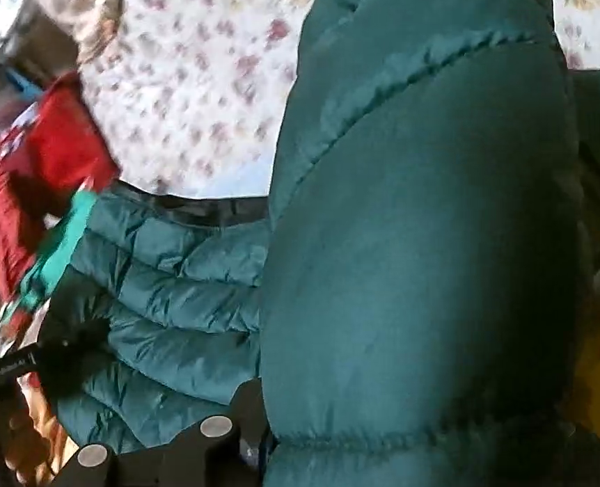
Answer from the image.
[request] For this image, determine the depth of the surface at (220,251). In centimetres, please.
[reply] 30.3
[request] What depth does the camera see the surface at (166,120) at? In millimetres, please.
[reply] 702
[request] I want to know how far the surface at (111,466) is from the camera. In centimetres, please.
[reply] 6.9
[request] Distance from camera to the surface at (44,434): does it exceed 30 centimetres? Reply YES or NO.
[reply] YES.
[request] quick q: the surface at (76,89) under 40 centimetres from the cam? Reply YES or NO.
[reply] NO.
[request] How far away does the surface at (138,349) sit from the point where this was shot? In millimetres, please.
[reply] 304
